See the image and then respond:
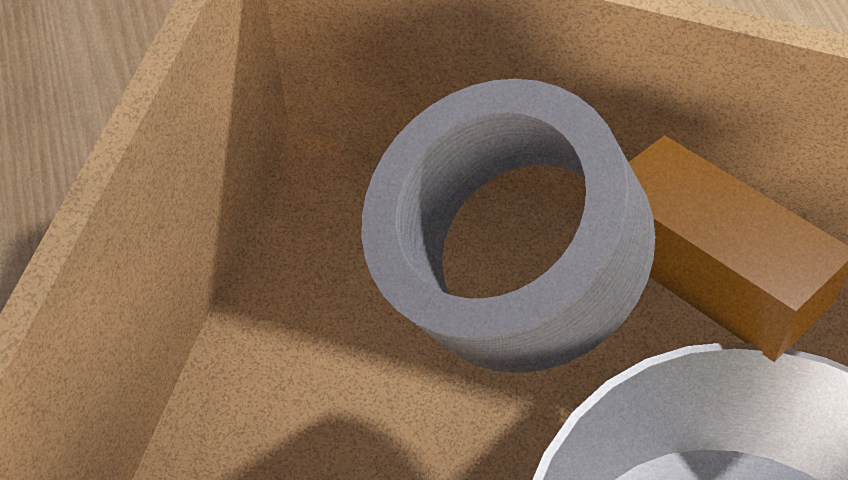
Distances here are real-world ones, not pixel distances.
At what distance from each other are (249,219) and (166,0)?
0.176 metres

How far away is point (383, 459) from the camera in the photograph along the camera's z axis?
0.533 metres

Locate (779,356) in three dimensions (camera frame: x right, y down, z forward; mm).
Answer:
(139, 46, 426)

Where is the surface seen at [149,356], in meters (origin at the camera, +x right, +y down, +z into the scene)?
(-0.128, 0.054, 0.505)

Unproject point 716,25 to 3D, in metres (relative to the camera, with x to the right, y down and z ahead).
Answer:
(0.122, -0.089, 0.453)

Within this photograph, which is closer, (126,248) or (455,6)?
(126,248)

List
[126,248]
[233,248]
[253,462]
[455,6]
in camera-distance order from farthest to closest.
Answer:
[233,248], [253,462], [455,6], [126,248]

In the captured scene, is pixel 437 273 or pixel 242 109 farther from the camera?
pixel 242 109

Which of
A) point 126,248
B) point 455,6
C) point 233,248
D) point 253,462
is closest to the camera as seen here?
point 126,248

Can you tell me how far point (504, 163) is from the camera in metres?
0.460

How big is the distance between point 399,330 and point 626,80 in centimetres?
17.4

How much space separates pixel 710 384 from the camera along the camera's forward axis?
427 millimetres

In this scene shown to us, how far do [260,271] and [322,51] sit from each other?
123mm

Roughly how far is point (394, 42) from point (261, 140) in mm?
99

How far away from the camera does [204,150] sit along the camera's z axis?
0.503 meters

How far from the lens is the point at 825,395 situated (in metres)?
0.438

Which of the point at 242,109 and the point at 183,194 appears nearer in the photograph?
the point at 183,194

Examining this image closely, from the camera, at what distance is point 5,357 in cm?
37.8

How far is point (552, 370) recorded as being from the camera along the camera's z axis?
21.91 inches

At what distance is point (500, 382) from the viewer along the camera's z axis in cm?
55.3

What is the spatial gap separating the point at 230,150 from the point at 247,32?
0.059 metres

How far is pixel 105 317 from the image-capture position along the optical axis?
0.445m

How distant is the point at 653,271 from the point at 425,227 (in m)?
0.096
